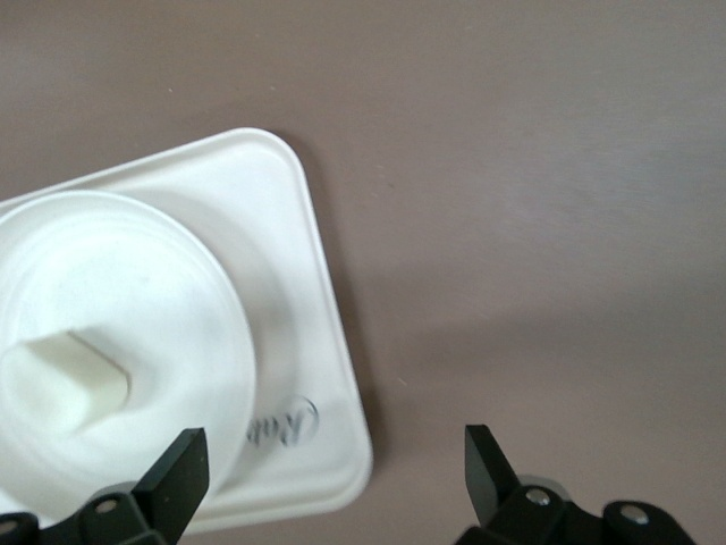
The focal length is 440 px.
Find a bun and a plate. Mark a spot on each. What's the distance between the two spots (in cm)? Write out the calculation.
Bun: at (61, 380), depth ≈ 23.7 cm
Plate: at (124, 284), depth ≈ 26.9 cm
Difference across the image ≈ 5.5 cm
Depth difference = 26.9 − 23.7 = 3.2 cm
Total distance = √(difference across the image² + depth difference²) = √(5.5² + 3.2²) = 6.4 cm
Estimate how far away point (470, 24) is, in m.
0.234
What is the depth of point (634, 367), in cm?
23.1
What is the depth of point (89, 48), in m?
0.267
